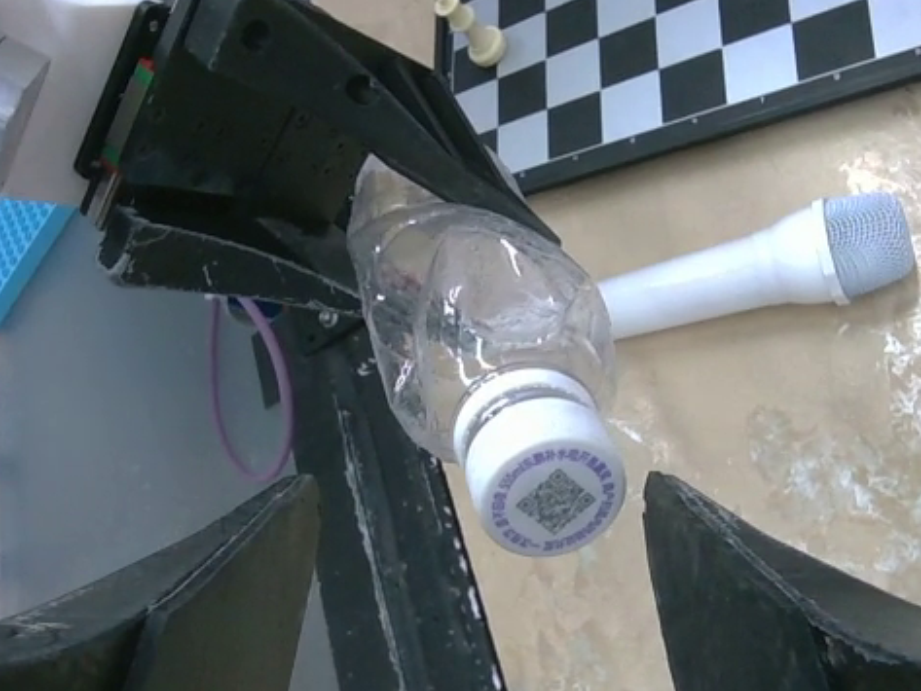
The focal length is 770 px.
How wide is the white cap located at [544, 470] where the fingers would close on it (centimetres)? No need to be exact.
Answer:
3
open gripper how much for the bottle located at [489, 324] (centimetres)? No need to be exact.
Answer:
6
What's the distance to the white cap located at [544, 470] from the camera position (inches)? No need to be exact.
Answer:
5
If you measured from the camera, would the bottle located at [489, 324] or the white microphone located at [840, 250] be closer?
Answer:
bottle
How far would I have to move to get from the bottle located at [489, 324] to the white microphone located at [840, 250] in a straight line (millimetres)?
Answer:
224
